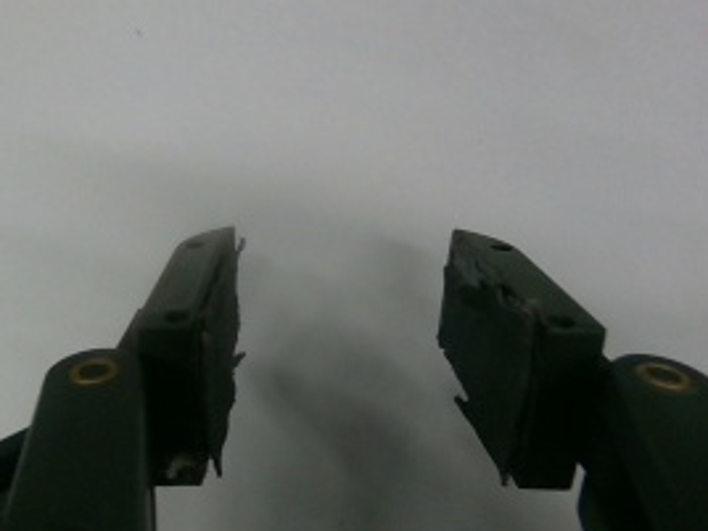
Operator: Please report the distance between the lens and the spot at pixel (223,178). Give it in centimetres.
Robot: Roughly 14.2 cm.
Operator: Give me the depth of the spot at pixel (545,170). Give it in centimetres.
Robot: Roughly 15.3 cm.
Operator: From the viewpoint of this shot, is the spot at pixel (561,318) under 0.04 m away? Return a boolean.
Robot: False
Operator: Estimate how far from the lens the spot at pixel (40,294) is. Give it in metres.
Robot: Roughly 0.123 m.
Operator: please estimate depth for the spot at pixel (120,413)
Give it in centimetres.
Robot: Roughly 6.0 cm.
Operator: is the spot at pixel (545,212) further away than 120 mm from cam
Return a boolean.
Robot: True
